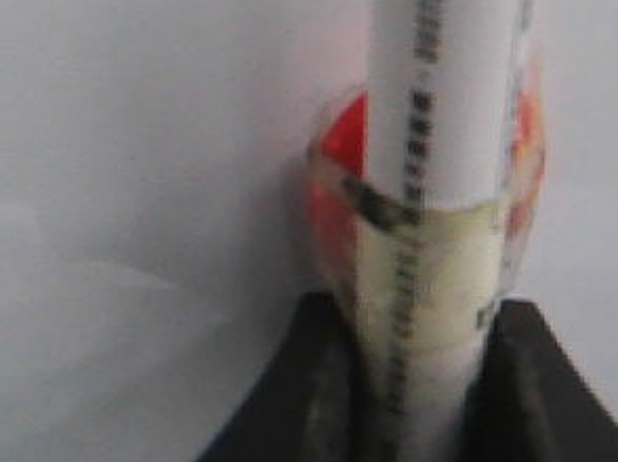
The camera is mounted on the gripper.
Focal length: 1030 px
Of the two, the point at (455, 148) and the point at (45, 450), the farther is the point at (45, 450).
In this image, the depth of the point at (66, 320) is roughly 13.6 cm.
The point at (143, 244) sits 13.3 cm from the camera.
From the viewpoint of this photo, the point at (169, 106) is 12.6 cm away.
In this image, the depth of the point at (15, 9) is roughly 11.8 cm.
